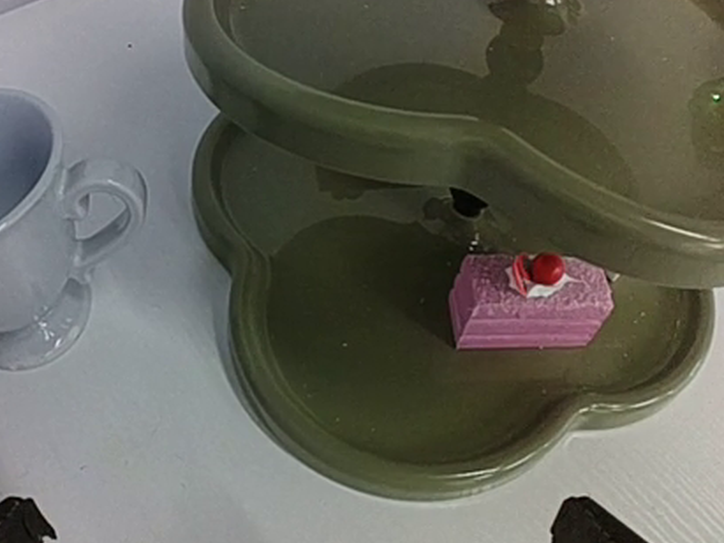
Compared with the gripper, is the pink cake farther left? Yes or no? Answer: no
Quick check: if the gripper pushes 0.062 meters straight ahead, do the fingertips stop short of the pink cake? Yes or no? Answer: yes
